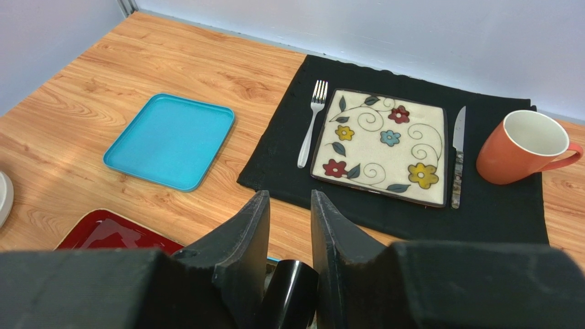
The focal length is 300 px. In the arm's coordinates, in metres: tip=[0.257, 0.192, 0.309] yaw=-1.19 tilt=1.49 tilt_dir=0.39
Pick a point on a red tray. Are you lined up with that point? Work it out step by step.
Red tray: at (102, 230)
Where the gripper would land, going straight down: (293, 302)
Offset right in the picture ≈ -0.290 m
Offset up in the picture ≈ 0.099 m
Picture right, in the arm's axes = (cos(yaw), sin(yaw)) = (cos(-1.19), sin(-1.19)) = (0.372, -0.928)
Picture up, in the arm's axes = (-sin(yaw), cos(yaw)) = (0.928, 0.372)
Move = offset right * picture right + offset up * picture up = -0.290 * (0.372, -0.928) + 0.099 * (0.928, 0.372) = (-0.016, 0.306) m
Goal = tip + move = (0.257, 0.192) + (-0.016, 0.306) = (0.241, 0.498) m
Length of the move = sqrt((-0.016)^2 + 0.306^2) = 0.306 m
Lined up (within 0.02 m)? 0.306 >= 0.02, so no
